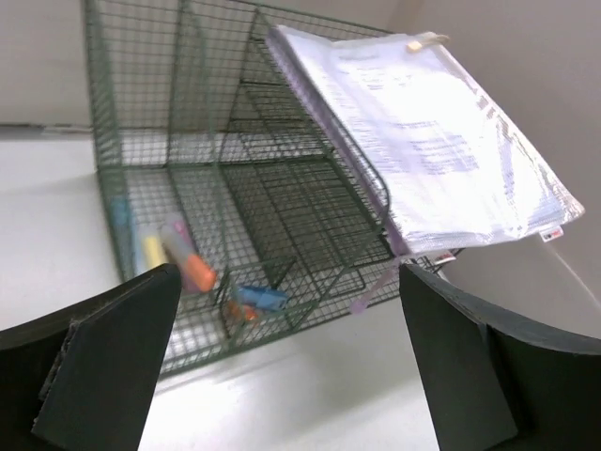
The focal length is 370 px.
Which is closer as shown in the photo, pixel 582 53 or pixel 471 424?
pixel 471 424

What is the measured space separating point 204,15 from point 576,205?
504mm

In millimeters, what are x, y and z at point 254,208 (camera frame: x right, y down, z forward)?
(-74, -34, 557)

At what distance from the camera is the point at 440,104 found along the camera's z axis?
0.444m

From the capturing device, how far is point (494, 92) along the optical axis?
540 mm

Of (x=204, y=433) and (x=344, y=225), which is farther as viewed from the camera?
(x=344, y=225)

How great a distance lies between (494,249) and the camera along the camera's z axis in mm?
579

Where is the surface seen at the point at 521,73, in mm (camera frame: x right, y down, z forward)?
(303, -218, 504)

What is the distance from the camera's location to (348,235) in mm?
595

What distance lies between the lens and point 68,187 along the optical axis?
47.2cm

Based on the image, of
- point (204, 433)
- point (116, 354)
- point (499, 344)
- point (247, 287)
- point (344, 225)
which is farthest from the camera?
point (344, 225)

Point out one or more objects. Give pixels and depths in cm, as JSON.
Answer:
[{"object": "rack", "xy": [273, 187], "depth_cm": 59.9}, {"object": "pouch", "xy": [432, 150], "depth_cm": 40.3}]

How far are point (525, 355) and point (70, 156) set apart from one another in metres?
0.581

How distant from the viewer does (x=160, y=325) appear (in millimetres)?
129

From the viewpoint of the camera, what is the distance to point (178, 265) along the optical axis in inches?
16.58

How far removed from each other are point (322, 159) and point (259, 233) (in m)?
0.238

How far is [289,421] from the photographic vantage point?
0.390 metres

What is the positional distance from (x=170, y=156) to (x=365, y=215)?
0.334 meters
